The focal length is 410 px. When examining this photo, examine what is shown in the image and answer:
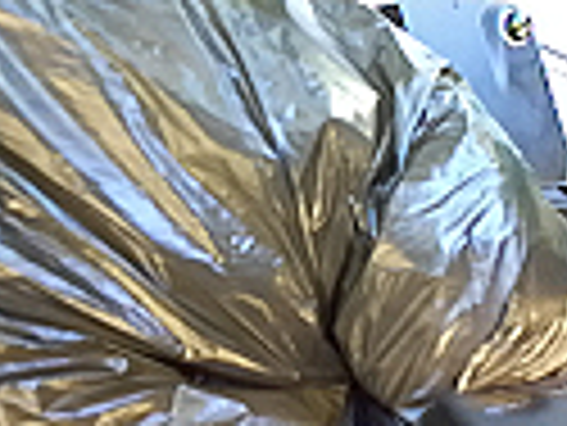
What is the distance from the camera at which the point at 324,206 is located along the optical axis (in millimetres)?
133

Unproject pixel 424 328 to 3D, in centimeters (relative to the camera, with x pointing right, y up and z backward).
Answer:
(4.3, -3.5, -12.2)

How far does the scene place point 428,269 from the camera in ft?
0.379

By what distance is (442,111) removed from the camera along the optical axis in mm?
130

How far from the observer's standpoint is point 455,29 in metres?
0.543

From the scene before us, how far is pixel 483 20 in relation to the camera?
565 mm

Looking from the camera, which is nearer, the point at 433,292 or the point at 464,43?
the point at 433,292

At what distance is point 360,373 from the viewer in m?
0.120

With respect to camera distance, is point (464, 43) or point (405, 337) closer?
point (405, 337)

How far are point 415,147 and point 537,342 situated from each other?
0.072 meters

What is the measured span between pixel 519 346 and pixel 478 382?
2.1 centimetres

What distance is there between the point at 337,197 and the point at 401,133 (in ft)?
0.091

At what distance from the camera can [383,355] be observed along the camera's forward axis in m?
0.121

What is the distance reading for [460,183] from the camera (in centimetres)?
11.9

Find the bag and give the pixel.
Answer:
[165, 169]

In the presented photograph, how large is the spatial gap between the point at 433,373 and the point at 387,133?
72 mm

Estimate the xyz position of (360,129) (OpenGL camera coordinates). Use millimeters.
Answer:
(24, 26, -125)
